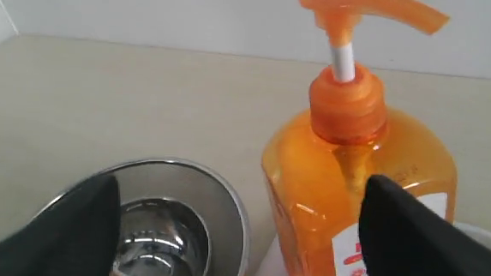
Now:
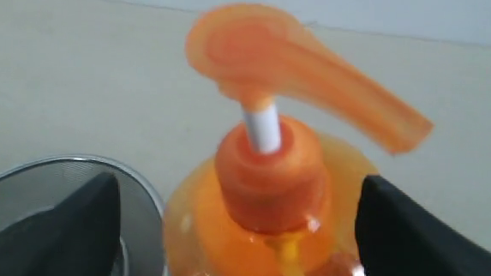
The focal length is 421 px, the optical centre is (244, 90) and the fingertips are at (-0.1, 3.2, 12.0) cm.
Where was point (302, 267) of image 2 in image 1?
[364, 174]
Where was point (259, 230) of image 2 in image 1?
[336, 139]
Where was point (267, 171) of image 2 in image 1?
[345, 93]
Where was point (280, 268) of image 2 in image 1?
[350, 172]
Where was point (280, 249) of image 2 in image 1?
[350, 157]
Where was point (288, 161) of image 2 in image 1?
[359, 87]
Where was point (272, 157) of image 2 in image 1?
[349, 84]
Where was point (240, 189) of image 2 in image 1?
[325, 107]
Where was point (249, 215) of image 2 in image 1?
[330, 127]
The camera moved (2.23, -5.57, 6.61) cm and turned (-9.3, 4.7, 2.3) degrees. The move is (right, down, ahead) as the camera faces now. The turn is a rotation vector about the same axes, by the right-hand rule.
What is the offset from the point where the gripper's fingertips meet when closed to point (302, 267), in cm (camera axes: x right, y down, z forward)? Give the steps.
Match in image 1: (364, 174)
Lens distortion: small
With the camera's turn undone = (364, 174) rotated by (9.3, -4.7, -2.3) degrees = (327, 100)
Disparity in y = 100 − 267 = -167 px
Pixels from centre = 100 − 90 = 10 px
Depth = (focal length × move down − pixels from centre × move ahead) ÷ disparity = (421 × (-5.57) − 10 × 6.61) ÷ (-167) = (-2344.97 − 66.1) ÷ (-167) = -2411.07 ÷ (-167) = 14.4 cm
Right of the camera = (x − centre x) × depth ÷ focal length = (302 − 244) × 14.4 ÷ 421 = 2.0 cm
Down from the camera = (y − centre y) × depth ÷ focal length = (267 − 90) × 14.4 ÷ 421 = 6.1 cm
Offset = (right, down, depth) − fingertips = (2.0, 6.1, 14.4) − (-0.1, 3.2, 12.0) = (2.1, 2.9, 2.4) cm
Between the fingers? no
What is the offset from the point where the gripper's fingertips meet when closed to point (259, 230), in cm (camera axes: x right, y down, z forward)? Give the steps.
Match in image 1: (336, 139)
Lens distortion: small
With the camera's turn undone = (336, 139) rotated by (9.3, -4.7, -2.3) degrees = (300, 67)
Disparity in y = 67 − 230 = -163 px
Pixels from centre = 67 − 90 = -23 px
Depth = (focal length × move down − pixels from centre × move ahead) ÷ disparity = (421 × (-5.57) − (-23) × 6.61) ÷ (-163) = (-2344.97 − (-152.03)) ÷ (-163) = -2192.94 ÷ (-163) = 13.5 cm
Right of the camera = (x − centre x) × depth ÷ focal length = (259 − 244) × 13.5 ÷ 421 = 0.5 cm
Down from the camera = (y − centre y) × depth ÷ focal length = (230 − 90) × 13.5 ÷ 421 = 4.5 cm
Offset = (right, down, depth) − fingertips = (0.5, 4.5, 13.5) − (-0.1, 3.2, 12.0) = (0.6, 1.3, 1.5) cm
Between the fingers? maybe
